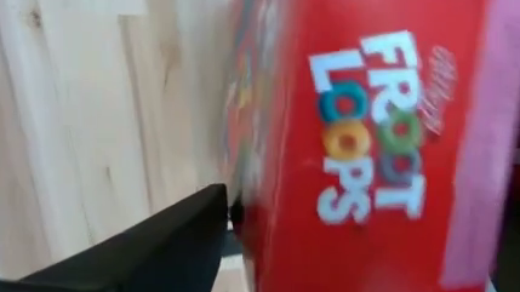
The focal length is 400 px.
Quick sanity check: is the red box near (387, 1) closer than 11 centimeters to the end effector tips? (yes/no)
yes

